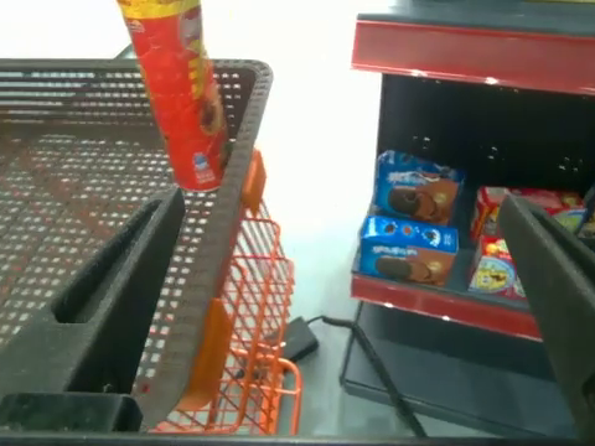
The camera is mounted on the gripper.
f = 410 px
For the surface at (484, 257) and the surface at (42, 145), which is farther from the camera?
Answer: the surface at (484, 257)
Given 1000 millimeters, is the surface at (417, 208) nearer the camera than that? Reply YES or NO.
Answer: YES
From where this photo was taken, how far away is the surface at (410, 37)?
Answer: 343 millimeters
